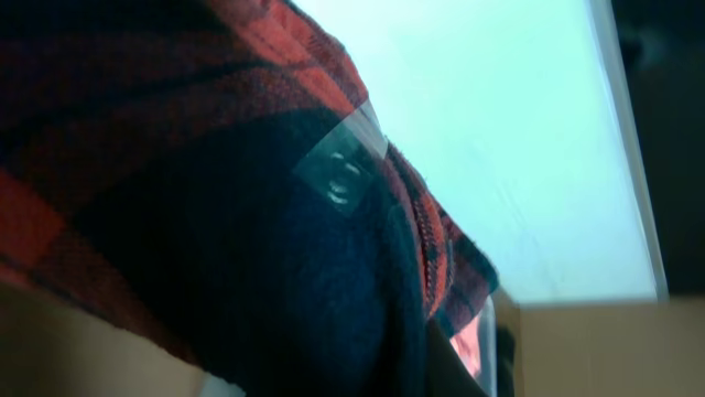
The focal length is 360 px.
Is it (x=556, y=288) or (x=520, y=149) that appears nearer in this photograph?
(x=520, y=149)

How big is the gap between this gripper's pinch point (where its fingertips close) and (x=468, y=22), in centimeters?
47.1

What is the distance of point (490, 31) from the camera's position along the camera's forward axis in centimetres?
46.2

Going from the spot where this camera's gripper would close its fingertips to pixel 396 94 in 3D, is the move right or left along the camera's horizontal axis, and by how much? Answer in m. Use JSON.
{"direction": "right", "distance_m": 0.066}

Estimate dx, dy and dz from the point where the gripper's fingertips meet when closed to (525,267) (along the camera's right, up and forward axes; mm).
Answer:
(455, -148, 852)

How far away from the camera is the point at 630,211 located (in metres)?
0.701

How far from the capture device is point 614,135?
561mm

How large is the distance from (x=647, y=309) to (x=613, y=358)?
0.161 meters

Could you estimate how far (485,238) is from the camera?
2.857ft

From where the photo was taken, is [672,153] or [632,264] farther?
[632,264]

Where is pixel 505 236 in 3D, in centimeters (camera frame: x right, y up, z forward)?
(35.5, -8.9, 84.7)

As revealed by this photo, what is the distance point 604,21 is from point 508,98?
14.4 cm

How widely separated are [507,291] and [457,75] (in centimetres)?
79.1

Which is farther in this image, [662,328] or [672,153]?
[662,328]

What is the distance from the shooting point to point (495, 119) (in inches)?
22.54

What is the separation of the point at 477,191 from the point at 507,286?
0.476m

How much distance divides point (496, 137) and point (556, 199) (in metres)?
0.218

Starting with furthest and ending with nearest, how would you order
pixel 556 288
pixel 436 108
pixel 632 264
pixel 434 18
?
pixel 556 288 → pixel 632 264 → pixel 436 108 → pixel 434 18

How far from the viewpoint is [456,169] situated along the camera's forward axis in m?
0.684

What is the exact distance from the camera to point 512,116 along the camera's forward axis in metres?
0.561

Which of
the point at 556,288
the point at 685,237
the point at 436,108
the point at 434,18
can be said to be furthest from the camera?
the point at 556,288

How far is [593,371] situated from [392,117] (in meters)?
0.893

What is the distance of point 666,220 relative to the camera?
0.721 metres

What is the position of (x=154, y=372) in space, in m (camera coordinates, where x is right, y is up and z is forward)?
(-0.167, -0.144, 0.295)

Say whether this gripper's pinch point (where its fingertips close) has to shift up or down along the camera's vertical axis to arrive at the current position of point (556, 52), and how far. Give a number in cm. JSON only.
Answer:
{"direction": "up", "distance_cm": 22.8}

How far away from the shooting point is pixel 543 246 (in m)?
0.854

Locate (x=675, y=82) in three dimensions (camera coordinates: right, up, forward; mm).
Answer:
(448, 163, 495)
